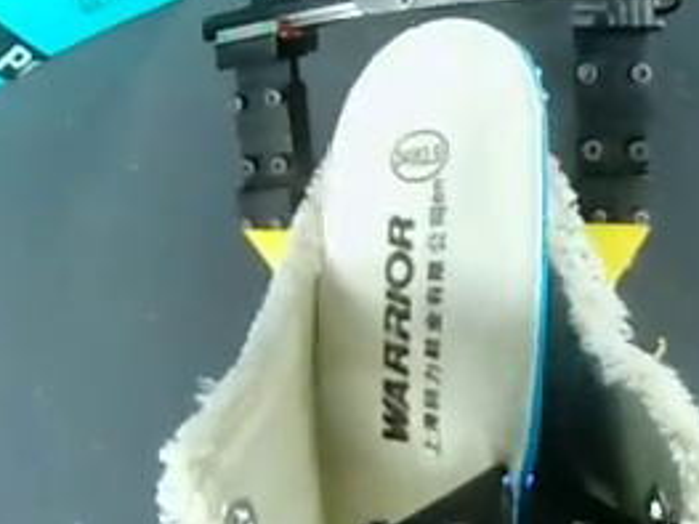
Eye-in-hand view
Prompt: Looking at this photo, what's the depth of the white insole at (423,288), in cm? Digits only.
Response: 11.8

Prompt: Which has more distance from the camera: the surface at (477,67) or the surface at (216,91)?
Response: surface at (216,91)

Prompt: Estimate the true distance between the white insole at (423,288) and the surface at (442,440). [cm] Digits only.
Response: 3.2

Prompt: How far away does the surface at (447,211) sit from the point where this was shot, in cm? Digits only.
Response: 12.0

Prompt: Give the depth of the surface at (442,440) relative to the camera. [cm] Digits only.
Response: 10.9

Prompt: Say the depth of the surface at (413,277). [cm] Digits only.
Response: 12.0

Prompt: Estimate the camera's range to the surface at (538,291). [cm] Digits only.
Response: 10.5

Prompt: Looking at this photo, what's the depth of the surface at (434,224), in cm? Digits only.
Response: 12.1

